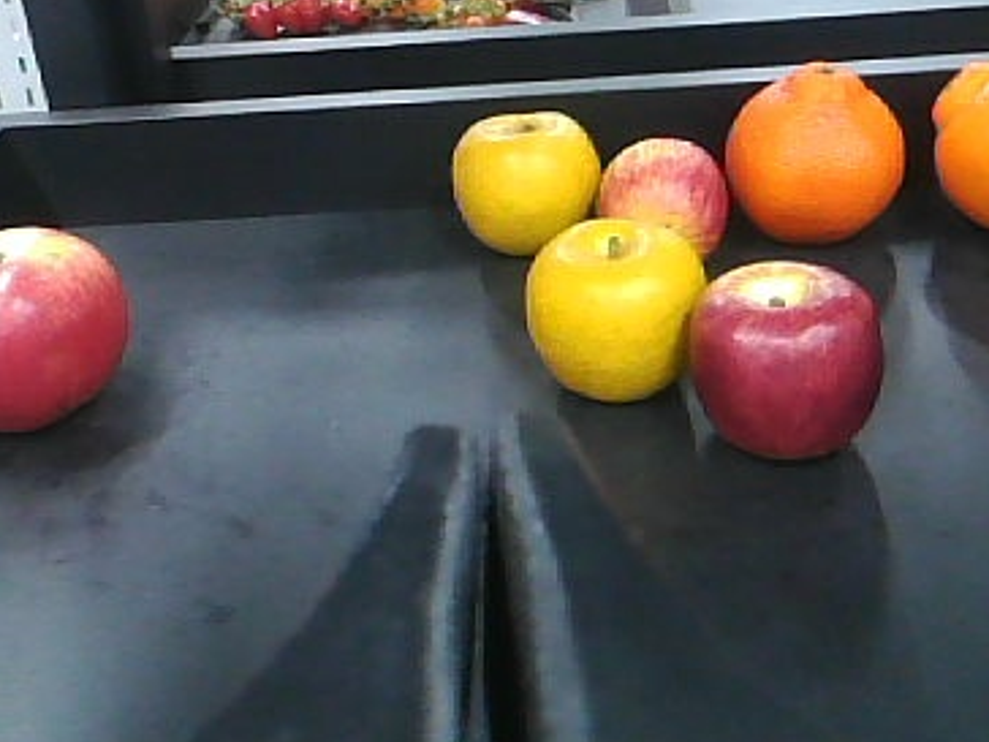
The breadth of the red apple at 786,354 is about 7.6 centimeters.
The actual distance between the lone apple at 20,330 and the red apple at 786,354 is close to 33.1 centimeters.
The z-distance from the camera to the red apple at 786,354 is 53.7 centimeters.
